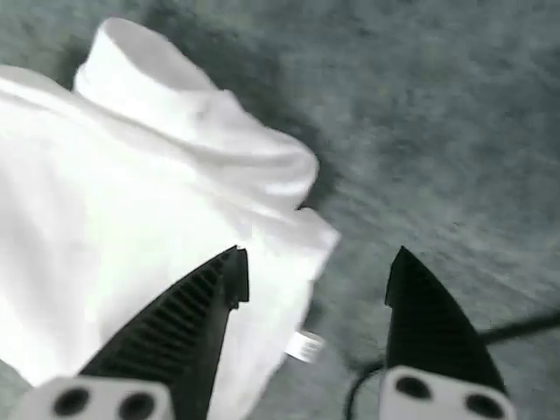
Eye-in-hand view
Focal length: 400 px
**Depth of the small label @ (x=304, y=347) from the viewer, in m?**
about 0.165 m

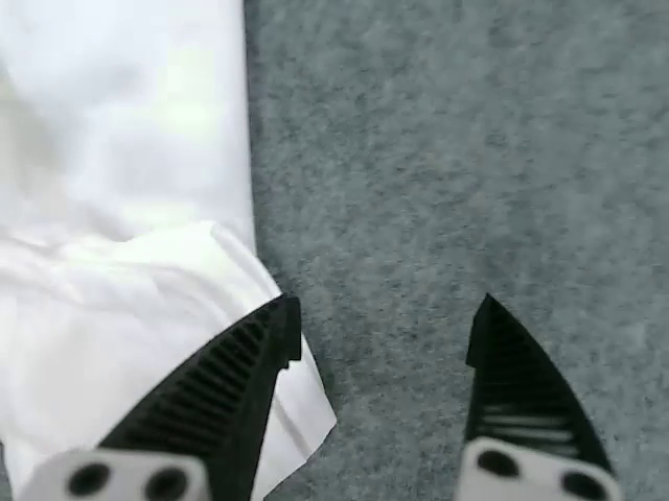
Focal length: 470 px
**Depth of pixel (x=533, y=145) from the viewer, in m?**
about 0.184 m

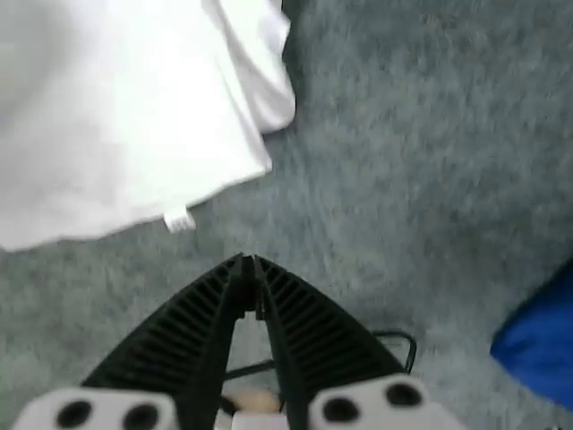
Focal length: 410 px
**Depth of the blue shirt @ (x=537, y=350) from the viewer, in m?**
about 0.212 m

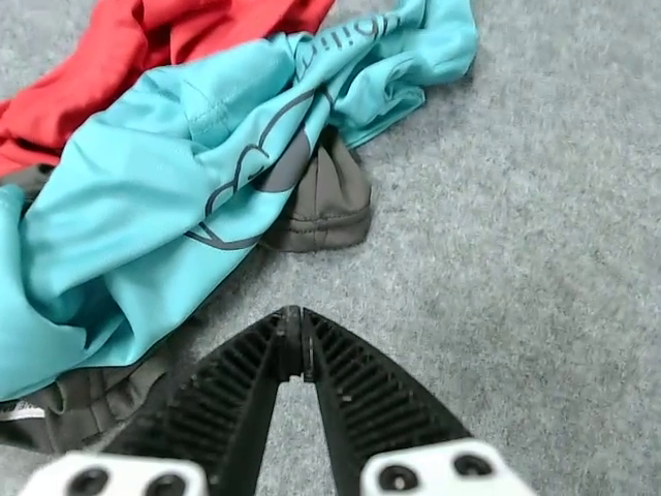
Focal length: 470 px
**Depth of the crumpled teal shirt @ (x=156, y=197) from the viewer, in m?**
about 0.208 m

